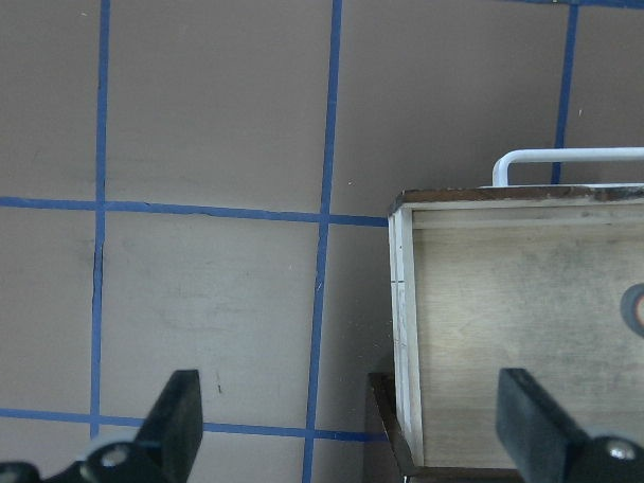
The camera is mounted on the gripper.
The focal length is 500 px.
(1) For the TCP to reach the white bar handle, what translation is needed in the TCP frame?
Solution: right 0.229 m, up 0.068 m, forward 0.257 m
